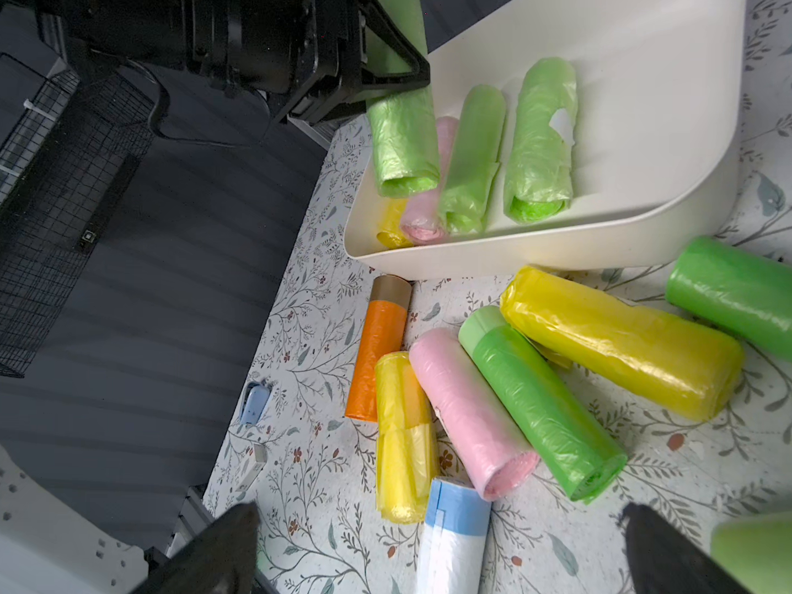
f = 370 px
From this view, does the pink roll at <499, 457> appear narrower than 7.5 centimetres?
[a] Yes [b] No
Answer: [a] Yes
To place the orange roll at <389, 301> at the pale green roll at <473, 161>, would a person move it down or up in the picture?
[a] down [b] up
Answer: [b] up
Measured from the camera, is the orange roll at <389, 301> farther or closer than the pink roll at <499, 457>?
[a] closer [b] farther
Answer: [b] farther
